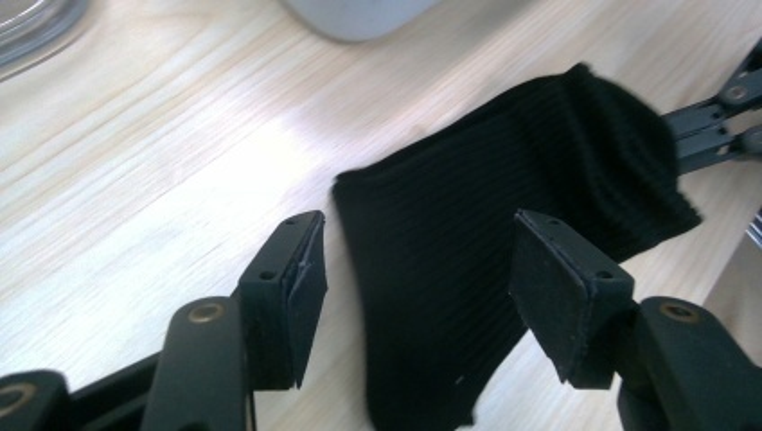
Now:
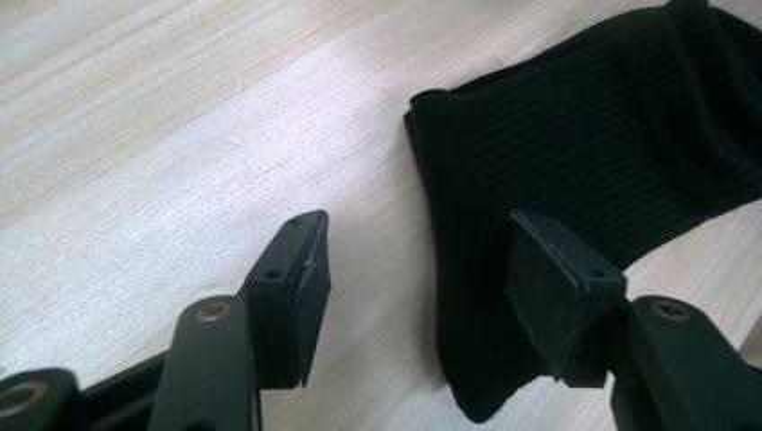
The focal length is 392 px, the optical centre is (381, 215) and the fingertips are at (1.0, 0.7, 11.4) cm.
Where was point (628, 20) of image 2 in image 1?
[532, 90]
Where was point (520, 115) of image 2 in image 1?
[438, 182]
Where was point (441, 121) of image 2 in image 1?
[368, 193]
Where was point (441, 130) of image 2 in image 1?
[364, 203]
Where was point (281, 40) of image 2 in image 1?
[216, 132]
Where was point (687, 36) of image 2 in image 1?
[578, 107]
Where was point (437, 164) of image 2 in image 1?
[362, 234]
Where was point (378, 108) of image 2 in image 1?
[308, 185]
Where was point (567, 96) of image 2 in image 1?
[482, 159]
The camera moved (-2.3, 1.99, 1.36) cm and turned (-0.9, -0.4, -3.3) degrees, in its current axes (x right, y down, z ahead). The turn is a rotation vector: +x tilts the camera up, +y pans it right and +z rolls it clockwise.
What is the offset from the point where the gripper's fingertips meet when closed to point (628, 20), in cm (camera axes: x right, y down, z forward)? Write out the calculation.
In image 1: (532, 90)
Lens distortion: small
With the camera's turn undone = (532, 90) rotated by (0.9, 0.4, 3.3) degrees = (543, 92)
Disparity in x = 543 - 628 = -85 px
Pixels from centre = 543 - 381 = 162 px
Depth = (focal length * move right - pixels from centre * move ahead) / disparity = (392 * (-2.3) - 162 * 1.36) / (-85) = (-901.6 - 220.32) / (-85) = -1121.92 / (-85) = 13.2 cm
Right of the camera ~ 8.4 cm
Down from the camera ~ -6.7 cm
From the fingertips = (right, down, depth) - fingertips = (8.4, -6.7, 13.2) - (1.0, 0.7, 11.4) = (7.4, -7.4, 1.8) cm
Would closing now pinch that exact spot? no
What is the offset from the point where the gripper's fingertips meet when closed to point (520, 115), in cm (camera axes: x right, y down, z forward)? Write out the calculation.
In image 1: (438, 182)
Lens distortion: small
With the camera's turn undone = (438, 182) rotated by (0.9, 0.4, 3.3) degrees = (443, 179)
Disparity in x = 443 - 520 = -77 px
Pixels from centre = 443 - 381 = 62 px
Depth = (focal length * move right - pixels from centre * move ahead) / disparity = (392 * (-2.3) - 62 * 1.36) / (-77) = (-901.6 - 84.32) / (-77) = -985.92 / (-77) = 12.8 cm
Right of the camera = (x - centre x) * depth / focal length = (520 - 381) * 12.8 / 392 = 4.5 cm
Down from the camera = (y - centre y) * depth / focal length = (115 - 215) * 12.8 / 392 = -3.3 cm
From the fingertips = (right, down, depth) - fingertips = (4.5, -3.3, 12.8) - (1.0, 0.7, 11.4) = (3.5, -4.0, 1.4) cm
Would closing now pinch that exact spot? no
